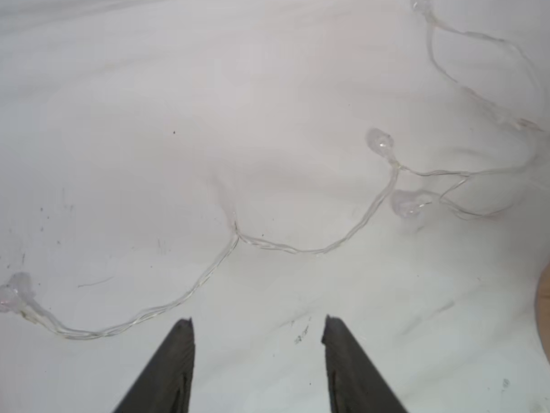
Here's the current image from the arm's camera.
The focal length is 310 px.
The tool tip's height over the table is 5 inches.
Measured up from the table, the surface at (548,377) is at 0 inches.
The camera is 9 inches above the table.
